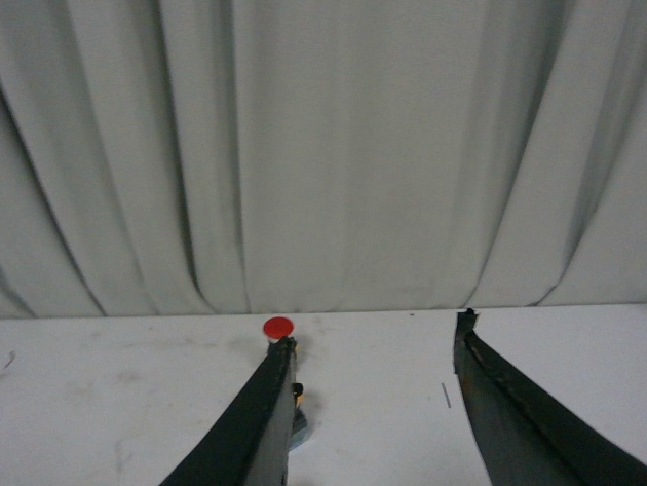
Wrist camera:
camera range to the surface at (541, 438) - 6 cm
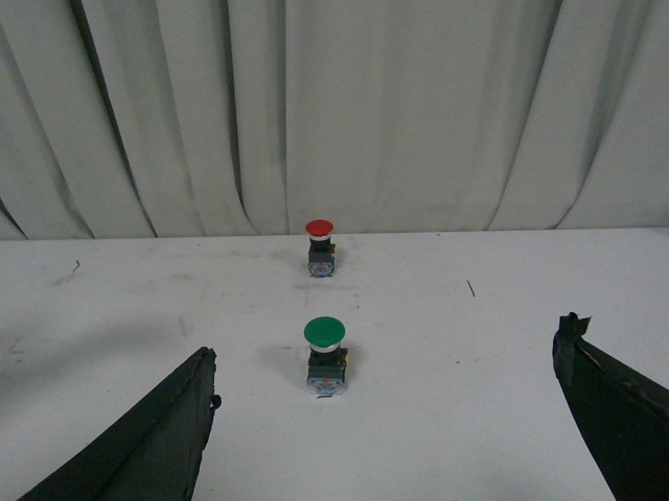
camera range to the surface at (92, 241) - 72 cm
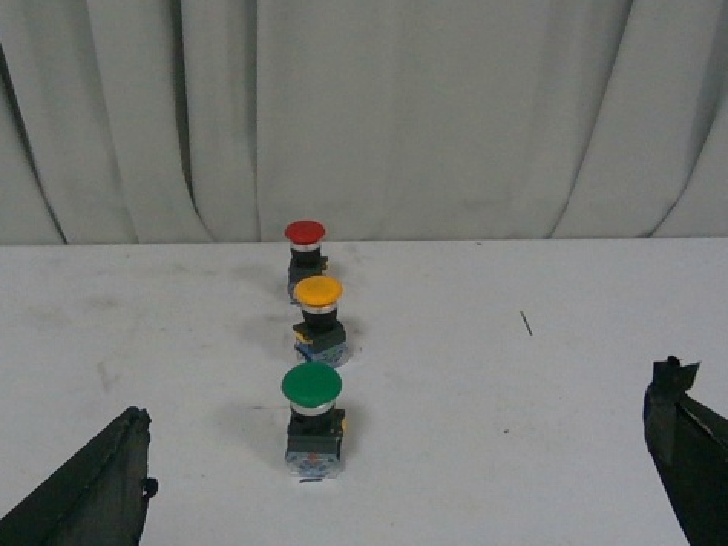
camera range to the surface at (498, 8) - 56 cm
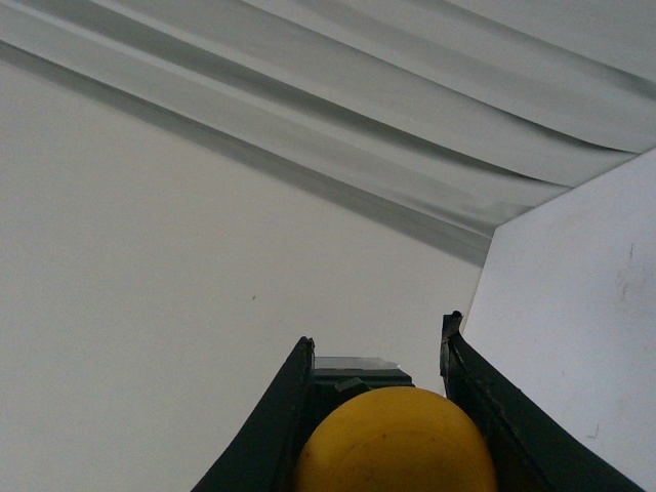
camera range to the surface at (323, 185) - 87 cm
